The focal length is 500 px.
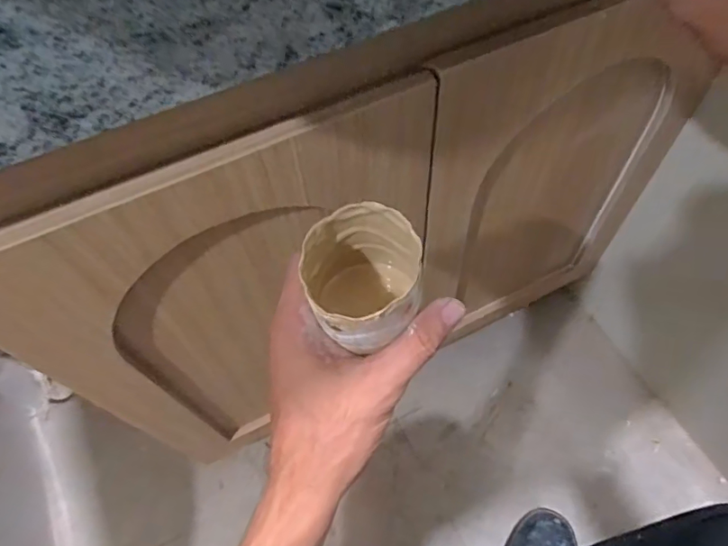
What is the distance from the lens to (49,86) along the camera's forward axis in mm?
237

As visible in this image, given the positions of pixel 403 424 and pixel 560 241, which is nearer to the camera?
pixel 560 241

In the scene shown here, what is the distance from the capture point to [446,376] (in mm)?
887

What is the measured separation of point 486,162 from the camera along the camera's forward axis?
18.14 inches

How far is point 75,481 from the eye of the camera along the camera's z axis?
83.1 centimetres

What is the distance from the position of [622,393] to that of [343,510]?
1.669 ft

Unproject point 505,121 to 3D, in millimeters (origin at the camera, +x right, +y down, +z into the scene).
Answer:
(120, -129, 425)

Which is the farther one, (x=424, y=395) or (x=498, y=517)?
(x=424, y=395)

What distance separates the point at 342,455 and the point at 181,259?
0.216 meters

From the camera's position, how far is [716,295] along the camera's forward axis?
0.665 m

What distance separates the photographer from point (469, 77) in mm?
368

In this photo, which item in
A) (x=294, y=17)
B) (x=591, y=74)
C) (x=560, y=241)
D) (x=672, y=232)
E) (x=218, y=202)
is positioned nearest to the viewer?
(x=294, y=17)

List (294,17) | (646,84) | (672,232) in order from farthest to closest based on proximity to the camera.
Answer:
(672,232), (646,84), (294,17)

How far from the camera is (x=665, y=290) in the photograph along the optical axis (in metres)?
0.744

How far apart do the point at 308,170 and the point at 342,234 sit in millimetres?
97

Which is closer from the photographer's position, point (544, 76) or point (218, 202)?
point (218, 202)

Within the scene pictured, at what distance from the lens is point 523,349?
0.894 metres

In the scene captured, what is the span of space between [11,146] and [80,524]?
2.579 ft

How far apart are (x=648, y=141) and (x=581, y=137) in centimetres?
12.4

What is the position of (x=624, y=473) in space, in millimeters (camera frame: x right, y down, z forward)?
(414, 318, 794)

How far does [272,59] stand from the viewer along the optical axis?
0.914 feet

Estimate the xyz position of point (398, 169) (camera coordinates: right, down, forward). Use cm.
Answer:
(2.8, -8.4, 40.6)

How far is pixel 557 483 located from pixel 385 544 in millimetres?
289
